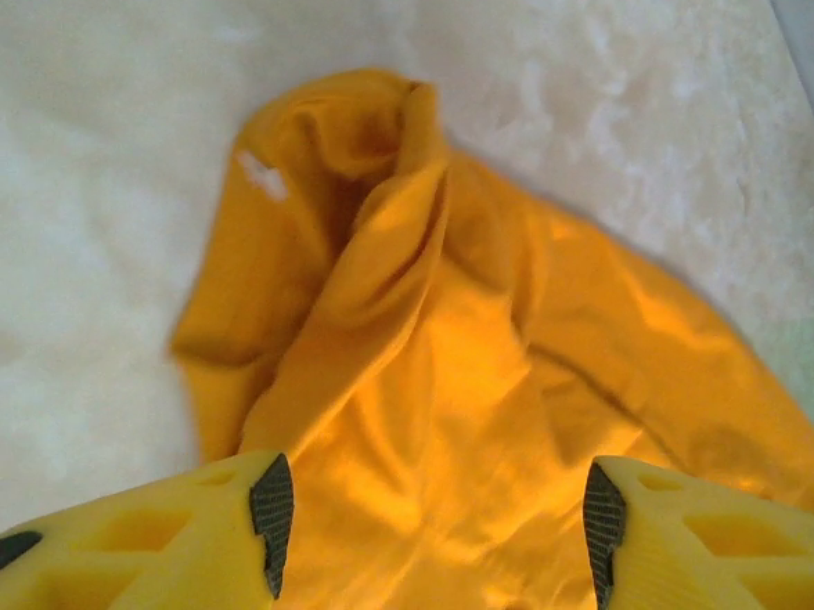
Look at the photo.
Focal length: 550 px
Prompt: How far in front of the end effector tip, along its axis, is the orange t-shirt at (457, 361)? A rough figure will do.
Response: Something like 0.12 metres.

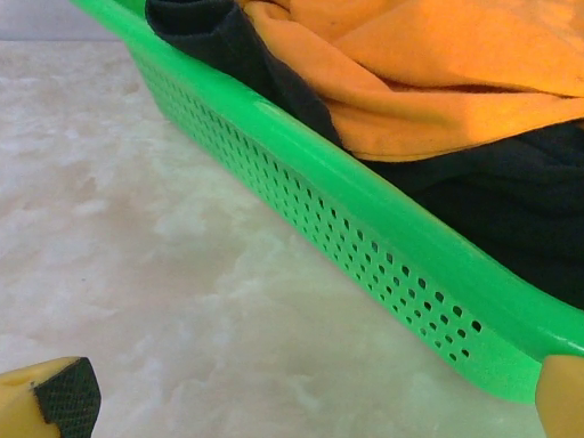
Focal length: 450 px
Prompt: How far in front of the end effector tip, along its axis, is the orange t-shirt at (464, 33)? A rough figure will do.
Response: Something like 0.12 metres.

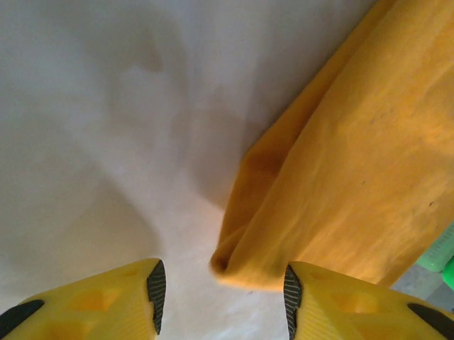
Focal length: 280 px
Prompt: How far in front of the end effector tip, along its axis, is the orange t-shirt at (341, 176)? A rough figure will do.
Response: Something like 0.04 metres.

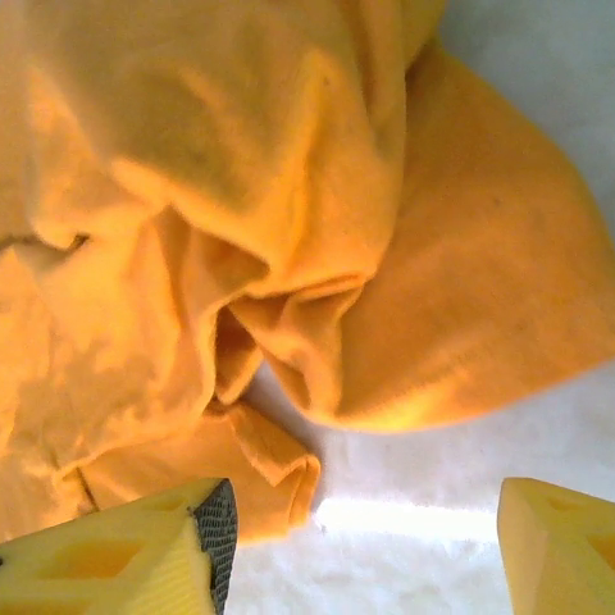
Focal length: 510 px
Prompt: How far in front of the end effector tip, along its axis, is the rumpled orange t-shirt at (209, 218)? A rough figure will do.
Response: Something like 0.04 metres.

